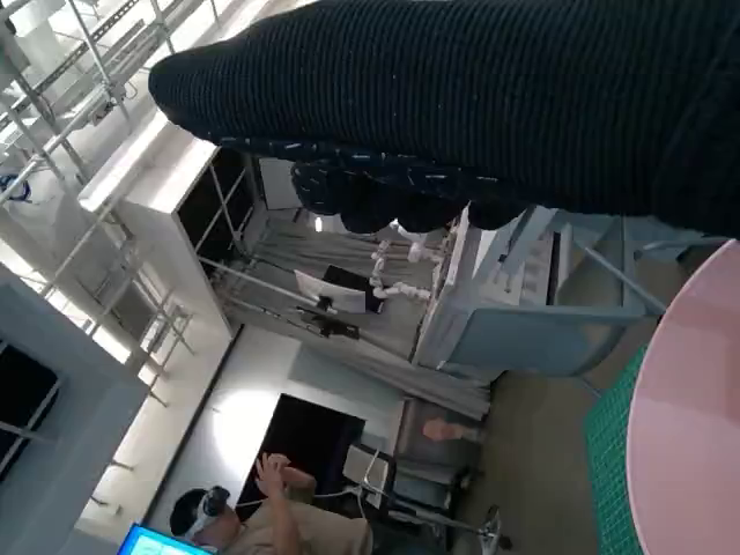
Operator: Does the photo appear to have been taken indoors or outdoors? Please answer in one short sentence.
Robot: The photo appears to have been taken indoors.
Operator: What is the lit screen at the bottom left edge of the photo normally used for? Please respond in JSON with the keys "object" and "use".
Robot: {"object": "screen", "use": "displaying visual information"}
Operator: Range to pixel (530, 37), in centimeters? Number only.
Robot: 6.2
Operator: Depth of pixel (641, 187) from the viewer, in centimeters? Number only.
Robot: 6.1
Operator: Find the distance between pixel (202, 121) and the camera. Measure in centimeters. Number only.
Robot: 8.4
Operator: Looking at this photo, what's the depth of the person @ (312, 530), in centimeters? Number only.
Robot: 159.5
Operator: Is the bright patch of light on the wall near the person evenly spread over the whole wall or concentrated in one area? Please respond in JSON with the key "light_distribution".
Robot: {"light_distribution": "concentrated in one area"}
